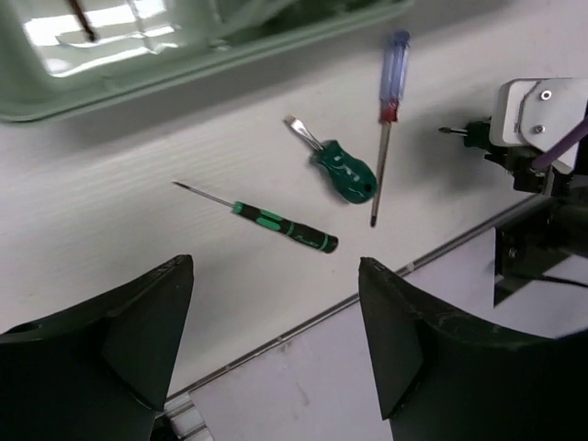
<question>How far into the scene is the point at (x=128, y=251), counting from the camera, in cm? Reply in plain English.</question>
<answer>It's about 26.3 centimetres away.</answer>
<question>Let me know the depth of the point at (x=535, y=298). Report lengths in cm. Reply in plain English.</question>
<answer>Roughly 51.7 centimetres from the viewpoint.</answer>
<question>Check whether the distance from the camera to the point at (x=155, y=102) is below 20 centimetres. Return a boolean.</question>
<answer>False</answer>
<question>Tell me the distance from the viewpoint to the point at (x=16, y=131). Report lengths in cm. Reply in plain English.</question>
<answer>Maybe 21.7 centimetres.</answer>
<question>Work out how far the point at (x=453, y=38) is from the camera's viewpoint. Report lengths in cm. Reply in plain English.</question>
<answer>I'd say 33.3 centimetres.</answer>
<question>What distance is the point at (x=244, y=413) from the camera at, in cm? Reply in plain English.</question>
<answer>The depth is 34.5 centimetres.</answer>
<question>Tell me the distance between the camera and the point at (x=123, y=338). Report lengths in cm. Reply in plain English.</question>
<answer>About 8.8 centimetres.</answer>
